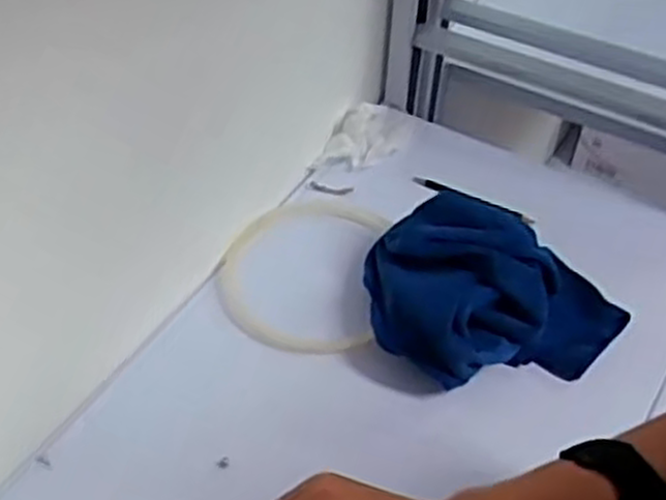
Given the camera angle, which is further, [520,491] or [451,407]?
[451,407]

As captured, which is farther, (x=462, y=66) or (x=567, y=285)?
(x=462, y=66)

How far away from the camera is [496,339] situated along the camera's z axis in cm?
73.1

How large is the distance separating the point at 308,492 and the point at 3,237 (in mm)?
851

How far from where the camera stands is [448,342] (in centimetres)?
70.5

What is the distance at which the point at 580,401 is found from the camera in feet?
2.48

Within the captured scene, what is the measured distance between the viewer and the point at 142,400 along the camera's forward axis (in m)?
0.73

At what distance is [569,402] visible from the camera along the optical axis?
754 millimetres

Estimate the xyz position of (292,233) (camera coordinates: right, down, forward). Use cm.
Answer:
(-4.3, -1.7, 85.5)

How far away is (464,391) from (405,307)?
0.09 meters

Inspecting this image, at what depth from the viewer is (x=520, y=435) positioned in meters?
0.74

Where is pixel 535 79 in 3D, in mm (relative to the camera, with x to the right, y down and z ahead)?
(232, -198, 979)

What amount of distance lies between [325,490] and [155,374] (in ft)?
1.29

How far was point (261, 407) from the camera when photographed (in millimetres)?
734

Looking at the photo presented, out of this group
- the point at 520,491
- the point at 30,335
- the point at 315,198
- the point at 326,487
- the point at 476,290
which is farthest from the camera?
the point at 30,335

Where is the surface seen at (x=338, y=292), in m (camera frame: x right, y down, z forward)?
(0.005, 0.043, 0.833)

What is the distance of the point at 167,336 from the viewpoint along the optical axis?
2.494 feet

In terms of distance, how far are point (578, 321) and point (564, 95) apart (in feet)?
1.01

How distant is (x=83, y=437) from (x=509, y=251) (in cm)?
40.5

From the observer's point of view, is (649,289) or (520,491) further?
(649,289)

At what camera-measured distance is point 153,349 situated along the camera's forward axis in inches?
29.65

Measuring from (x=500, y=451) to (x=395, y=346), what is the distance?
12.7 centimetres

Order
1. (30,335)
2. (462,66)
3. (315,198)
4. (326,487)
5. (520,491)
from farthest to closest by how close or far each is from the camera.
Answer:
(30,335)
(462,66)
(315,198)
(520,491)
(326,487)
